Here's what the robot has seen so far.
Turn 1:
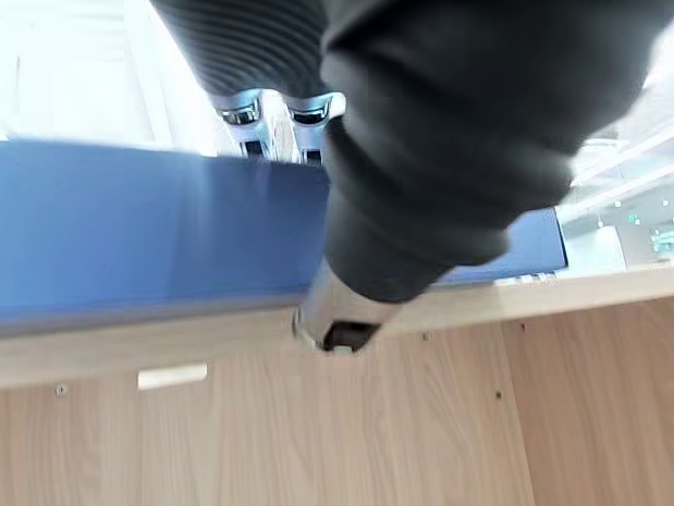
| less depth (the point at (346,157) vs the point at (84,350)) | The point at (346,157) |
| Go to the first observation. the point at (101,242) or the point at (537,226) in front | The point at (101,242) |
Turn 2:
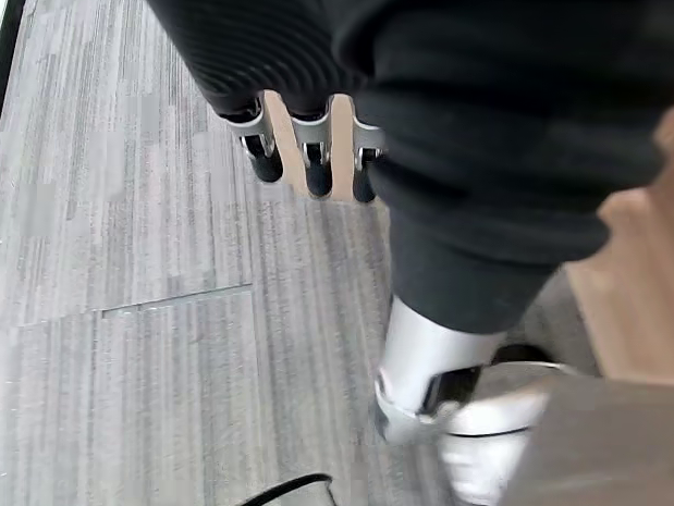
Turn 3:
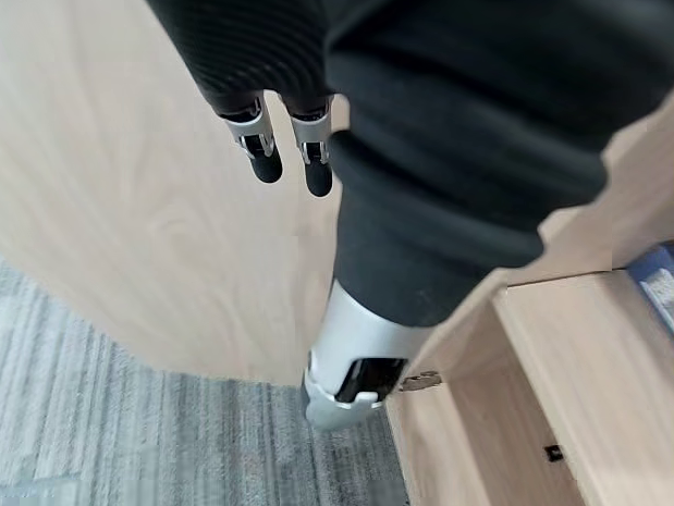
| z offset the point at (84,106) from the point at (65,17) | 32 millimeters |
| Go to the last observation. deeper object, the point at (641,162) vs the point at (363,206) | The point at (641,162) |
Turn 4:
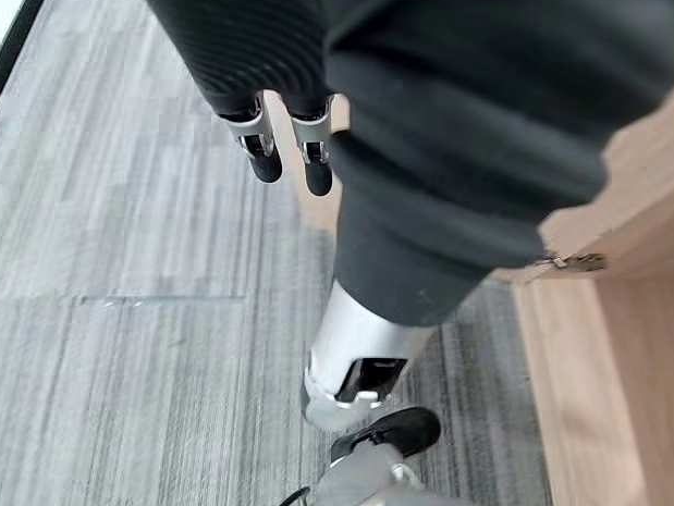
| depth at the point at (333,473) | 325 millimeters |
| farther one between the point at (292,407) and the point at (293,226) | The point at (293,226) |
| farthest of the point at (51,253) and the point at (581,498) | The point at (51,253) |
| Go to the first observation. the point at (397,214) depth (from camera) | 65 millimeters |
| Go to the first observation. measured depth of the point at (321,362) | 358 millimeters |
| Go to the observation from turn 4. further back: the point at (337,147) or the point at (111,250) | The point at (111,250) |
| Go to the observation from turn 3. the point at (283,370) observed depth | 545 millimeters |
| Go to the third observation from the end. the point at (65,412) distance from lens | 634 millimeters |
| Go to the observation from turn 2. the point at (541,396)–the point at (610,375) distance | 362 millimeters |
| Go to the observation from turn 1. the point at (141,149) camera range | 114 millimeters |
